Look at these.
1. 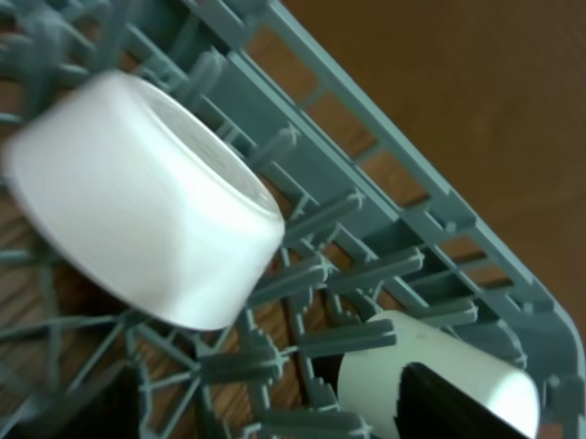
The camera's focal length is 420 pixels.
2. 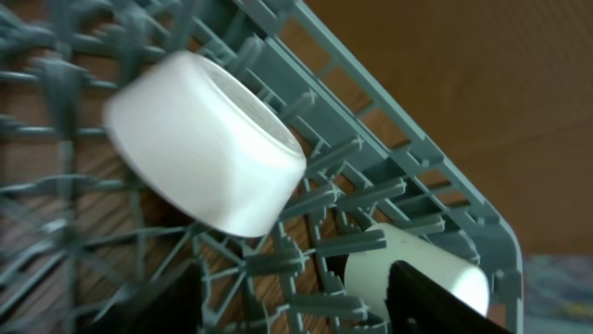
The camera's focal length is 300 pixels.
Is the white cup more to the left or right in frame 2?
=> Right.
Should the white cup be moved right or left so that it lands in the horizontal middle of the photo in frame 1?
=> Left.
